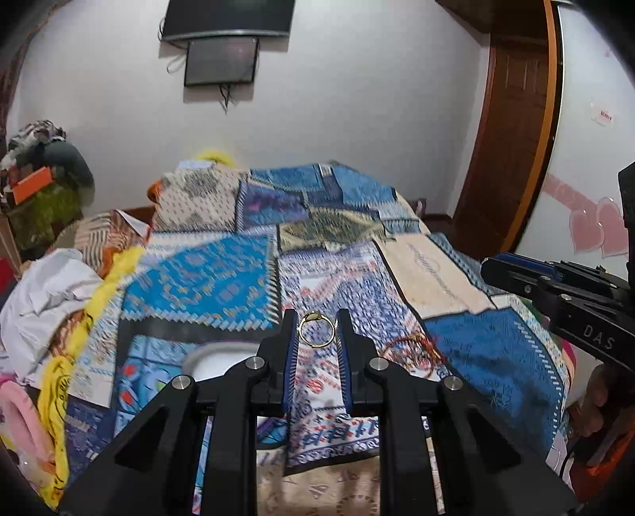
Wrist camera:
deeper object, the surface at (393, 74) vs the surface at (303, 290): surface at (393, 74)
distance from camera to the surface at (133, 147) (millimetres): 1057
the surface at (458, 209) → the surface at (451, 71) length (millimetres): 1317
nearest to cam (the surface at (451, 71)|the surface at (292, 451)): surface at (292, 451)
